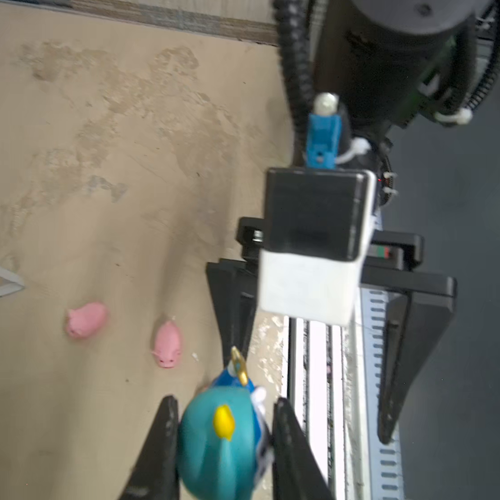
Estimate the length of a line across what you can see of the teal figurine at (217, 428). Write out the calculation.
True size ≈ 2.7 cm
Edge pixels: (187, 405), (267, 467)
Size in the image = sqrt((267 - 187)^2 + (467 - 405)^2) = 101 px
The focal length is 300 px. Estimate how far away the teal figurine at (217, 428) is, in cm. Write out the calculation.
Depth = focal length * true size / size in the image = 300 * 2.7 / 101 = 8.0 cm
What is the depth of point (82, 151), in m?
0.453
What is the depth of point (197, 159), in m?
0.465
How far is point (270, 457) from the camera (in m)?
0.086
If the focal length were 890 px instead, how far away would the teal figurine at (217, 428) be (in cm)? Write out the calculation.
Depth = focal length * true size / size in the image = 890 * 2.7 / 101 = 23.8 cm
